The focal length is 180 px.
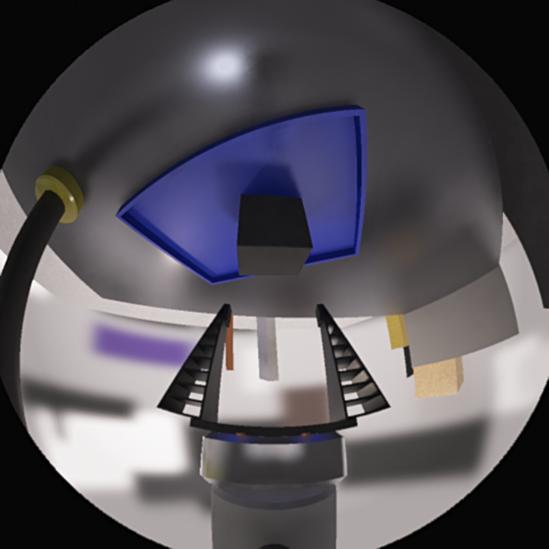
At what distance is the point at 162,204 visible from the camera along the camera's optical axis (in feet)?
0.559

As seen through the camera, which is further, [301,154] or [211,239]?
[211,239]

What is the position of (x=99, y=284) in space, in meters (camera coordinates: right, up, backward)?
(-0.497, -0.029, -0.347)

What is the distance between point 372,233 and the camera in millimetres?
250

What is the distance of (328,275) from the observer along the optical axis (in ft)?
1.238

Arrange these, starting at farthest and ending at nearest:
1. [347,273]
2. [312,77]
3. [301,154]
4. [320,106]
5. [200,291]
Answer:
1. [200,291]
2. [347,273]
3. [301,154]
4. [320,106]
5. [312,77]

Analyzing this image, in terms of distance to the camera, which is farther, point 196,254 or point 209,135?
point 196,254

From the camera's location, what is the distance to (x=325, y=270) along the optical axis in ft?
1.154

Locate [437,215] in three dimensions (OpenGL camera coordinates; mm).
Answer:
(264, 96, -199)

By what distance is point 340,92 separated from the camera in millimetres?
83

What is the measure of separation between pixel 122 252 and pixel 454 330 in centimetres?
146.9

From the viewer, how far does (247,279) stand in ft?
1.214

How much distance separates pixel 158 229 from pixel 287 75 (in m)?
0.228

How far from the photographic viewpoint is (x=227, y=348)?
2.050 meters

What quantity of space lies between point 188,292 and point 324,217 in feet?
1.188

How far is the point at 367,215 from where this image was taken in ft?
0.699

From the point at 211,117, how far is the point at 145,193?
9.9cm
